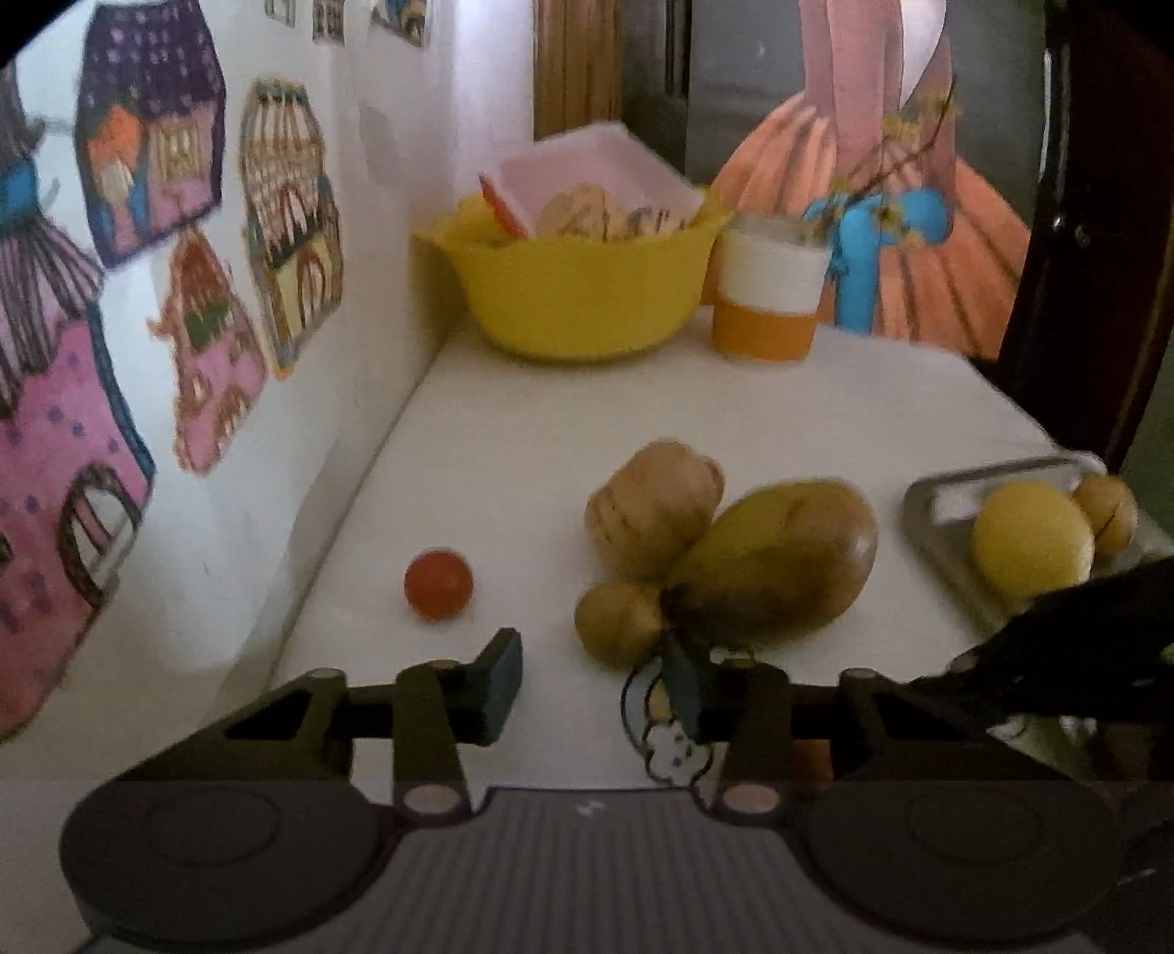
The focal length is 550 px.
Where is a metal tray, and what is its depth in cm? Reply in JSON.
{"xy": [946, 505], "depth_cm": 23.2}
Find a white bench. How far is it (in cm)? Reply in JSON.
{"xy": [843, 410], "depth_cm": 32.2}
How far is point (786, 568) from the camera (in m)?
0.15
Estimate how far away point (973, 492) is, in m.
0.23
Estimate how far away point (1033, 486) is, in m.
0.17
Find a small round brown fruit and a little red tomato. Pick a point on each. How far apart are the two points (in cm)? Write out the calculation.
Small round brown fruit: at (621, 624), depth: about 15.9 cm
Little red tomato: at (437, 585), depth: about 17.5 cm
Offset across the image: about 6.1 cm
Depth offset = 17.5 - 15.9 = 1.6 cm
Distance = sqrt(offset across the image^2 + depth offset^2) = sqrt(6.1^2 + 1.6^2) = 6.3 cm
